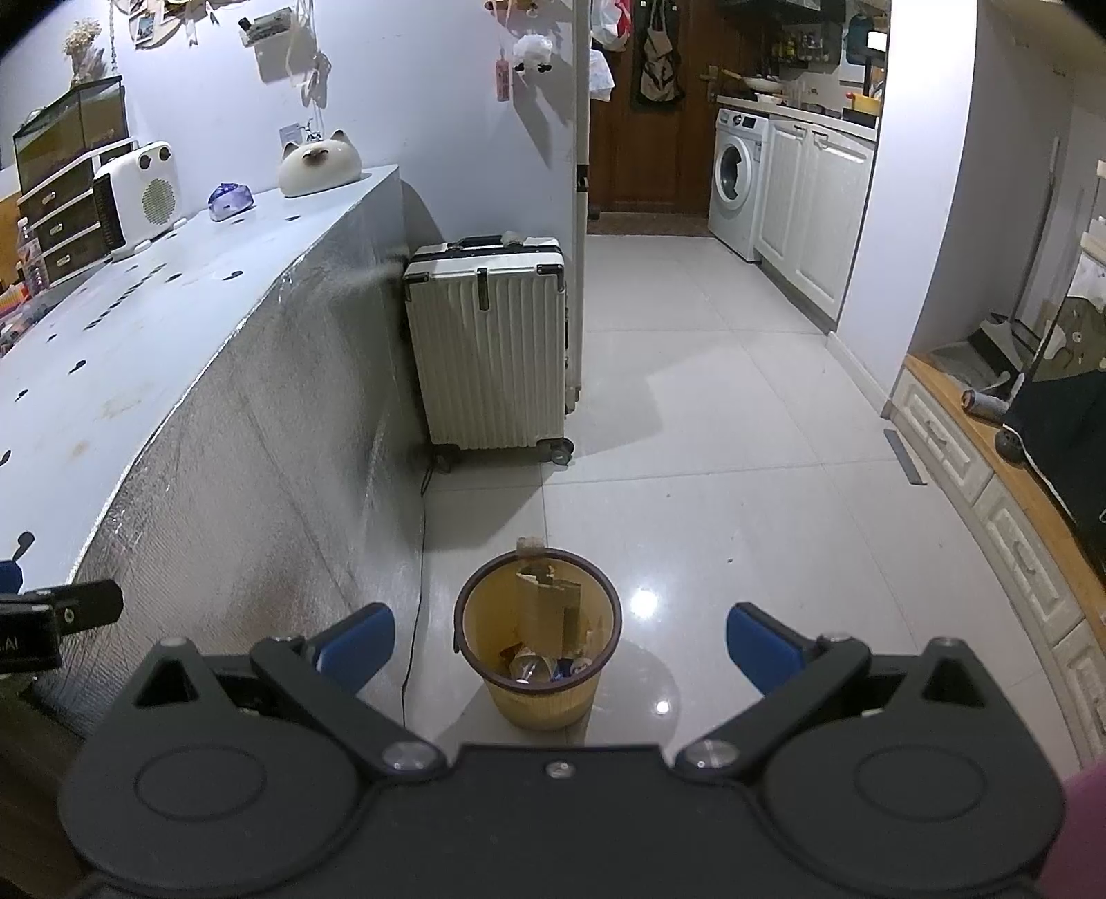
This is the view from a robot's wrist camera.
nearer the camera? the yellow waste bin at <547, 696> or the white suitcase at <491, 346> The yellow waste bin is closer to the camera.
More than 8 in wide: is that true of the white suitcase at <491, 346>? yep
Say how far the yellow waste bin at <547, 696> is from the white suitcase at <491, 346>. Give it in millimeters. I get 747 mm.
